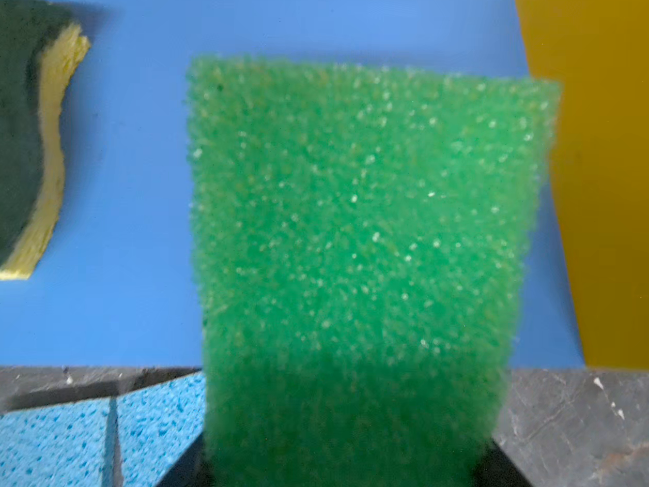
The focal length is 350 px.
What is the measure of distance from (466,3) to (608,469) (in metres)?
0.32

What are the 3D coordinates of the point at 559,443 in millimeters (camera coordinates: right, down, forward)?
(176, 140, 256)

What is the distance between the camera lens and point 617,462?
0.25m

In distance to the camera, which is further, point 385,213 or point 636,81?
point 636,81

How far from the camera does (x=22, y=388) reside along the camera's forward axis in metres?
0.27

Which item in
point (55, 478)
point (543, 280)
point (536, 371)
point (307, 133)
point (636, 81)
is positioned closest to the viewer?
point (307, 133)

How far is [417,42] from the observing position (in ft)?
0.58

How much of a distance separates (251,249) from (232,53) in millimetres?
148

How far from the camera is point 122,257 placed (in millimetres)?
148

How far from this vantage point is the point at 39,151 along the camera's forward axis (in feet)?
0.46

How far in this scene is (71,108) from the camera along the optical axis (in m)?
0.17

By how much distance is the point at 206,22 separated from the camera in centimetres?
18.0

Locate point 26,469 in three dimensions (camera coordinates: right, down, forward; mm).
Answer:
(-193, 137, 245)

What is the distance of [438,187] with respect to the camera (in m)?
0.06

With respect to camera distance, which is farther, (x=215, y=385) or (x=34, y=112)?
(x=34, y=112)

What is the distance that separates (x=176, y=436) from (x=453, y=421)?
235mm

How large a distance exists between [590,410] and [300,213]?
0.32 meters

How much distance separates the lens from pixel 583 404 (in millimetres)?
263

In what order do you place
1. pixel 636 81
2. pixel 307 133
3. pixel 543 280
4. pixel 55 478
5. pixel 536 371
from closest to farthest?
pixel 307 133, pixel 636 81, pixel 543 280, pixel 55 478, pixel 536 371

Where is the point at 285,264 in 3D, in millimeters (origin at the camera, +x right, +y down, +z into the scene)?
(-7, 3, 62)

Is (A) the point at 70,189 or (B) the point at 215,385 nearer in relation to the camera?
(B) the point at 215,385

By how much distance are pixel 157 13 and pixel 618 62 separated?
0.21 m

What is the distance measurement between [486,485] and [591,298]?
98mm
